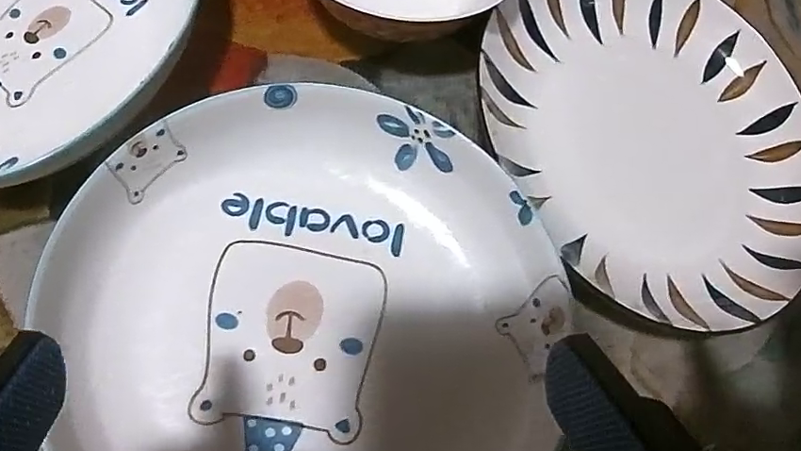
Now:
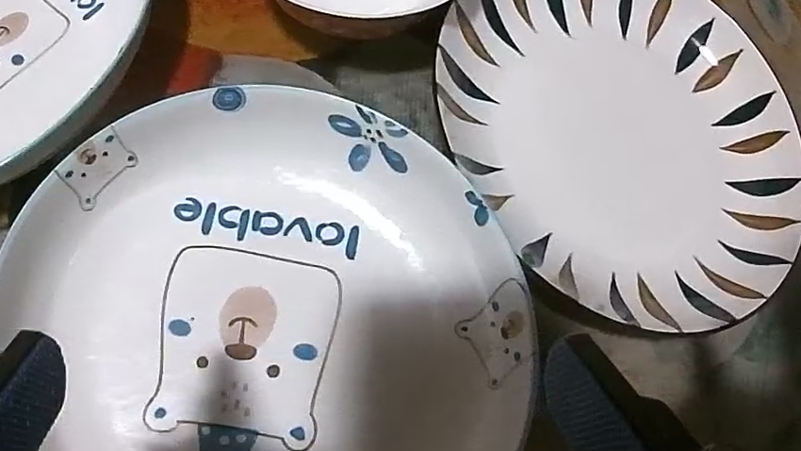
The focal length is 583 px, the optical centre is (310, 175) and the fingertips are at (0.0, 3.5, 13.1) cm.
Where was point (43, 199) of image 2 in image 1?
[93, 191]
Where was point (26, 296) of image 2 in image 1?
[73, 288]
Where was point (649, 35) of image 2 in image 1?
[678, 45]
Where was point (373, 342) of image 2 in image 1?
[418, 337]
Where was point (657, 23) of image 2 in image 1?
[685, 33]
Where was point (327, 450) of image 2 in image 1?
[371, 443]
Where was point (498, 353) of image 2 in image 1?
[539, 348]
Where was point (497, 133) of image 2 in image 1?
[534, 137]
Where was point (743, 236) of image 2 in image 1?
[766, 241]
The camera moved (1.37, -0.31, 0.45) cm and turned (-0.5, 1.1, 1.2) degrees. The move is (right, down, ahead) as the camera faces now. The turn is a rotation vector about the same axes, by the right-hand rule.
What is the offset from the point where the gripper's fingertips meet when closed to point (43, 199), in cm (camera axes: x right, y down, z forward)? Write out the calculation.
In image 1: (93, 191)
Lens distortion: too large to triangulate
Estimated depth ≈ 19.2 cm
Right of the camera ≈ -9.5 cm
Down from the camera ≈ 0.9 cm
Offset = (right, down, depth) - fingertips = (-9.5, 0.9, 19.2) - (0.0, 3.5, 13.1) = (-9.5, -2.6, 6.1) cm
Would the fingertips close on that exact spot? no
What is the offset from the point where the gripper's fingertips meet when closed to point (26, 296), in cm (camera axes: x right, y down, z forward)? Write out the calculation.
In image 1: (73, 288)
Lens distortion: too large to triangulate
Estimated depth ≈ 18.6 cm
Right of the camera ≈ -10.1 cm
Down from the camera ≈ 4.3 cm
Offset = (right, down, depth) - fingertips = (-10.1, 4.3, 18.6) - (0.0, 3.5, 13.1) = (-10.1, 0.8, 5.5) cm
Would the fingertips close on that exact spot? no
